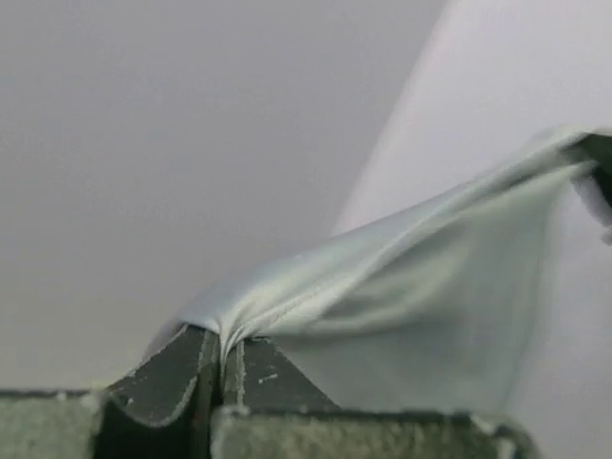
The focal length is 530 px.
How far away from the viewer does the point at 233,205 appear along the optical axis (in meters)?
0.777

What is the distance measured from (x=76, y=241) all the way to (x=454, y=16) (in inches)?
24.89

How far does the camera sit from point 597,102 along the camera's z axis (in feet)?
2.378

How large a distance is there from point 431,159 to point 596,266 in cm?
28.3

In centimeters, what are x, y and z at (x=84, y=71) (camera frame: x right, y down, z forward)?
(-20.1, -14.4, 46.7)

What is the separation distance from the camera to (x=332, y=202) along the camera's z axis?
994mm

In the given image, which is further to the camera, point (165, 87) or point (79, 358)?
point (79, 358)

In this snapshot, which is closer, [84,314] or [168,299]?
[84,314]

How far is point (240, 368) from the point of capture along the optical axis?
91 mm

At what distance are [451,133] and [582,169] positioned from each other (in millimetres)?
428

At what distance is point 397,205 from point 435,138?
0.130 metres

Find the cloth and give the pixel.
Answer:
(405,286)

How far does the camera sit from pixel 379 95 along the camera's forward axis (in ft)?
2.869

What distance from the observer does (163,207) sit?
0.669 metres

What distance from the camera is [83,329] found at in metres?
0.708

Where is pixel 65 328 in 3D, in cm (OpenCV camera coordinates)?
(-32.2, 13.2, 67.8)

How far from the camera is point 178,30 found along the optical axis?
513 mm

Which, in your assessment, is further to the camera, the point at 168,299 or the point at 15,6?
the point at 168,299
